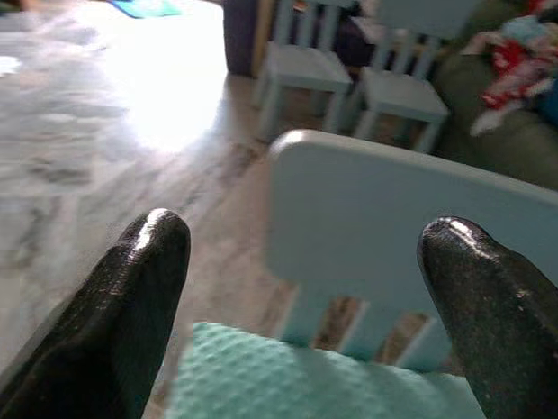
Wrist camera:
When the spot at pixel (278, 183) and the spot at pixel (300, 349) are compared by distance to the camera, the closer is the spot at pixel (278, 183).
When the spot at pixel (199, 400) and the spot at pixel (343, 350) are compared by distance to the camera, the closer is the spot at pixel (199, 400).
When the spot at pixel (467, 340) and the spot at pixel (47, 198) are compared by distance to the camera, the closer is the spot at pixel (467, 340).
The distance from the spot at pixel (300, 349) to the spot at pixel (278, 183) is 25 cm.
